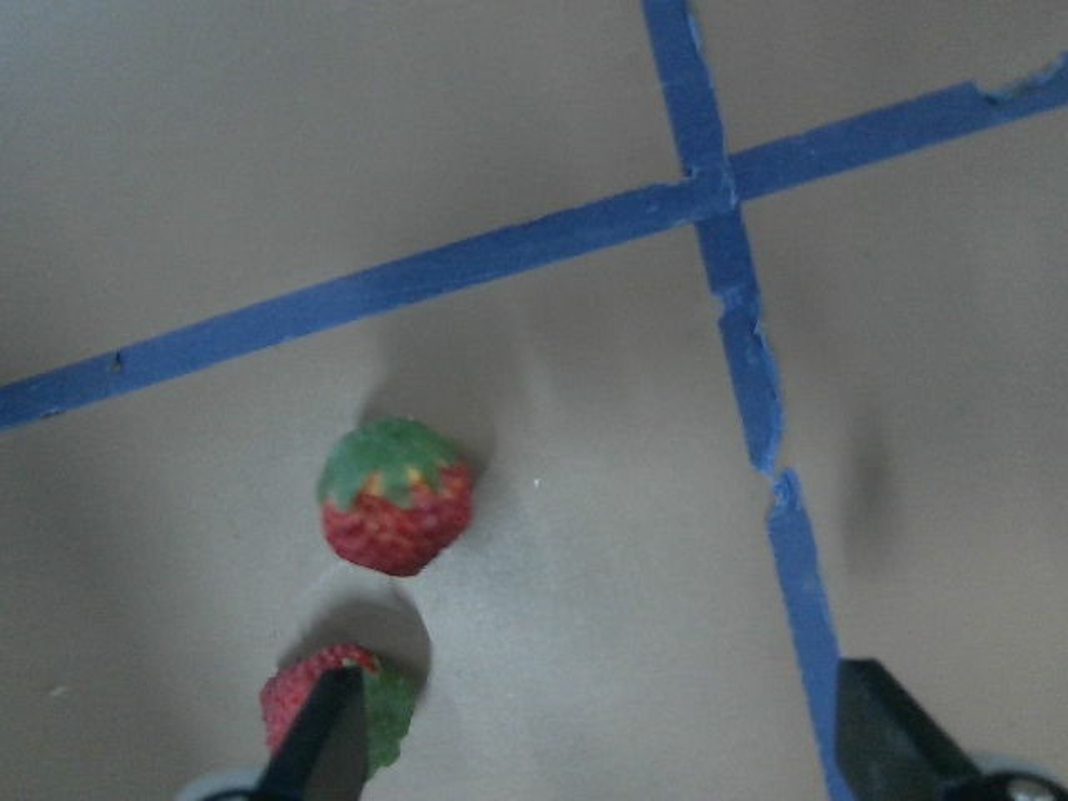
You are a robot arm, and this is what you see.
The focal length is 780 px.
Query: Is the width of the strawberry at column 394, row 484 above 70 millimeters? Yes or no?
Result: No.
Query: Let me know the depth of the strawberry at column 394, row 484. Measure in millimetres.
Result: 163 millimeters.
